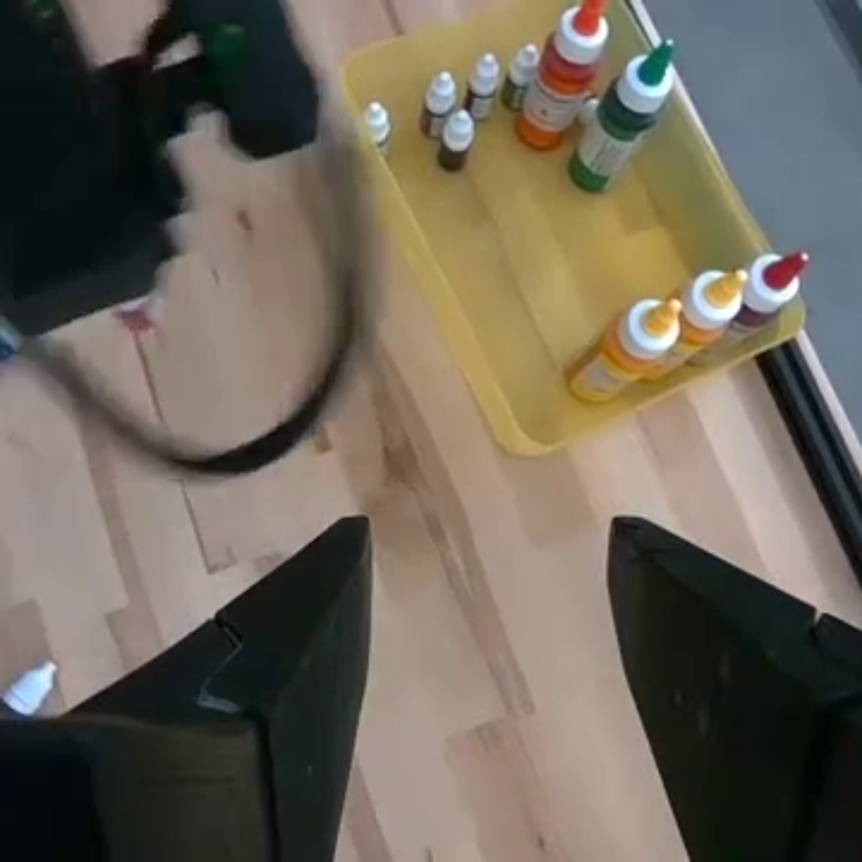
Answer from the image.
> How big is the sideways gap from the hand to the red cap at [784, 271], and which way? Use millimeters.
right 170
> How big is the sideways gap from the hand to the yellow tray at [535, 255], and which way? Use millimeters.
right 56
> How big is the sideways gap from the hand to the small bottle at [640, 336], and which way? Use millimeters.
right 93
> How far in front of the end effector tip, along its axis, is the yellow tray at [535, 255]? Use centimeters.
40.8
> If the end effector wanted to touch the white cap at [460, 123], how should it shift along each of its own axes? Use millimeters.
right 7, up 60, forward 405
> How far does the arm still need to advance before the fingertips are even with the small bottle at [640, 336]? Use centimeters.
28.2
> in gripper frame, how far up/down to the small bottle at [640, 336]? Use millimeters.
down 40
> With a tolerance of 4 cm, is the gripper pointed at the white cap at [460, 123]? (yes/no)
No.
